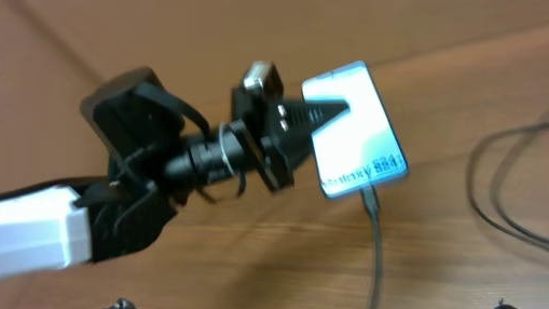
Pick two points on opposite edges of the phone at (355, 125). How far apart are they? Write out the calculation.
True size ≈ 7.0 cm
Endpoints: (313, 139), (386, 116)
Size in the image = √((386 - 313)² + (139 - 116)²) = 77 px
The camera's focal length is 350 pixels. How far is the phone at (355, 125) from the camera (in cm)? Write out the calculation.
Depth = focal length · true size / size in the image = 350 · 7.0 / 77 = 31.8 cm
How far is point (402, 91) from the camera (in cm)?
64.8
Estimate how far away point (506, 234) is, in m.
0.428
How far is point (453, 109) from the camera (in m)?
0.572
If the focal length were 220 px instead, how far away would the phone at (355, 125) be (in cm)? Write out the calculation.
Depth = focal length · true size / size in the image = 220 · 7.0 / 77 = 20.0 cm
